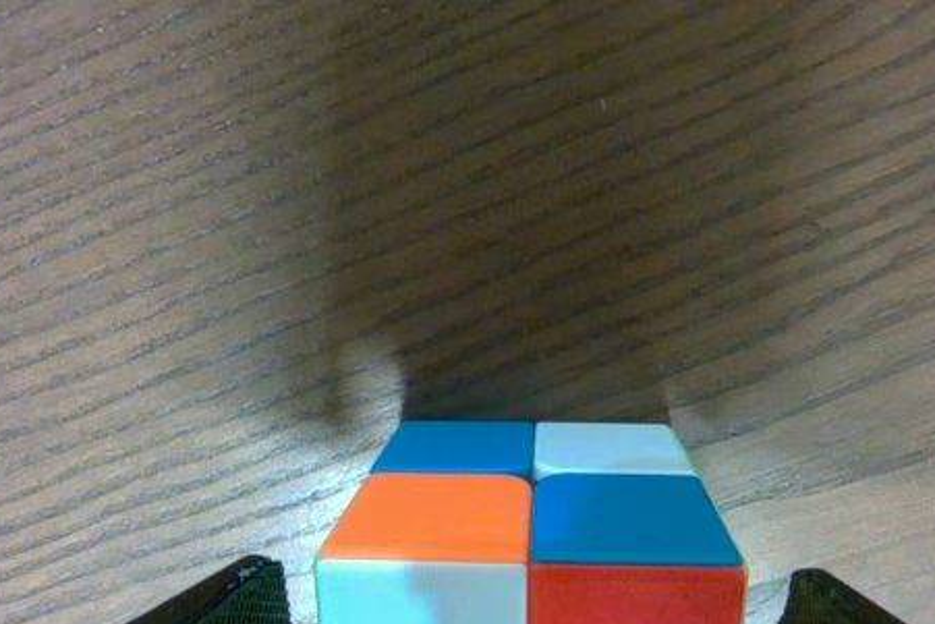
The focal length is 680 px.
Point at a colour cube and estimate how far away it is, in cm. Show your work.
Position in the image: (529, 566)
Opposite edges: (316, 582), (745, 582)
Apparent size = 745 - 316 = 429 px
Actual size ≈ 4.7 cm
Depth = focal length × actual size / apparent size = 680 × 4.7 / 429 = 7.4 cm
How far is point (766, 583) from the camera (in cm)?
13.0
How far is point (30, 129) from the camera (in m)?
0.11
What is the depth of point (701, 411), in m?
0.12
